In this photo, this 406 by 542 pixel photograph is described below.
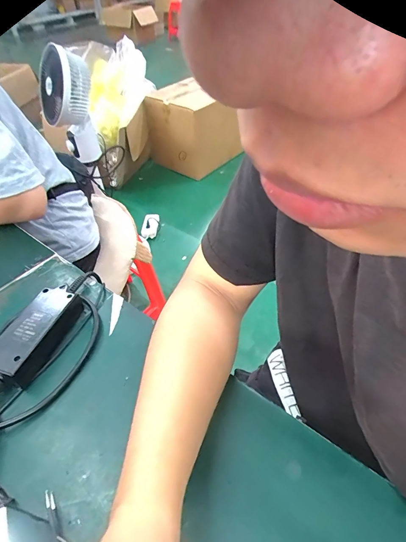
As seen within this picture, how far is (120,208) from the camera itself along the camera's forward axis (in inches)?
37.76

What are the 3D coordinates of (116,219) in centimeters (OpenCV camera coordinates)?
(-25.0, -14.7, 94.9)

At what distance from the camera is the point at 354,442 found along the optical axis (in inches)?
12.69

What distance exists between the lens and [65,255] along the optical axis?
76.0 cm

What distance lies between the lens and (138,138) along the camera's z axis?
78.38 inches

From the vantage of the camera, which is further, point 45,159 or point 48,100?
point 48,100

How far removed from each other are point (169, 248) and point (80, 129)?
705 mm

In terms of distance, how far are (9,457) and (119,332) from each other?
0.159 metres

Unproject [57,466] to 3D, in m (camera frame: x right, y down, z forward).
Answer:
(-0.132, 0.178, 0.300)

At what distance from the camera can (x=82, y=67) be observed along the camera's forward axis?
1.118 m

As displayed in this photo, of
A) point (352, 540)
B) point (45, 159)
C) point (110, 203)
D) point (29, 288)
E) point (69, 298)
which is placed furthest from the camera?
point (110, 203)

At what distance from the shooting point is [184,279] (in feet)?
1.233

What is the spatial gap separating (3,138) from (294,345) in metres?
0.595

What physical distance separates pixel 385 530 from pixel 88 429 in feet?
0.869

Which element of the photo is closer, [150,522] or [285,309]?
[150,522]

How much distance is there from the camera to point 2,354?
0.346 meters

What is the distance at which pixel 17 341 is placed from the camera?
1.168 feet

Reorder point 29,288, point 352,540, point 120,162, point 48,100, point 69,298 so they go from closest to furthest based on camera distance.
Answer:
point 352,540 < point 69,298 < point 29,288 < point 48,100 < point 120,162

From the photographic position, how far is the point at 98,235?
0.856 m

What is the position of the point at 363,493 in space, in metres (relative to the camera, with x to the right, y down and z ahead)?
(0.133, 0.185, 0.273)

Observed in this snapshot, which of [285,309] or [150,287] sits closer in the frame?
[285,309]

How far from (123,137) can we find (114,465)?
1789mm

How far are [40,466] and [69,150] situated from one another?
3.673 feet
